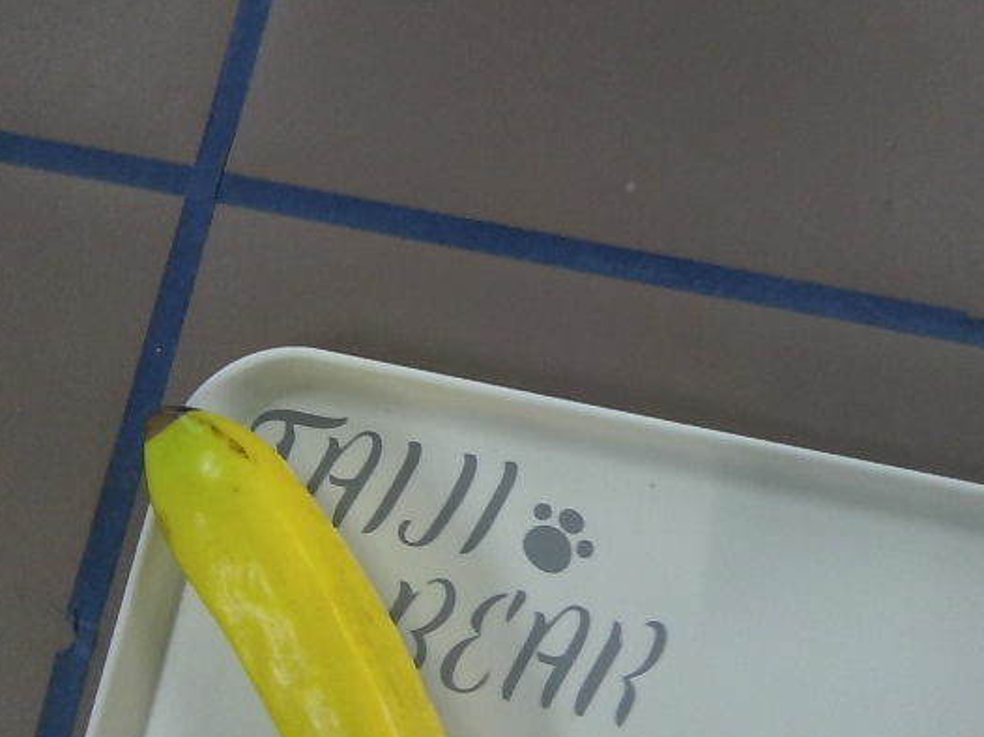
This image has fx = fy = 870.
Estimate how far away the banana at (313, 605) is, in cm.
20.9
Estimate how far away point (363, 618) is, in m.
0.219
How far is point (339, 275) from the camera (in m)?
0.264
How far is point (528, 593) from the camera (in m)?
0.247
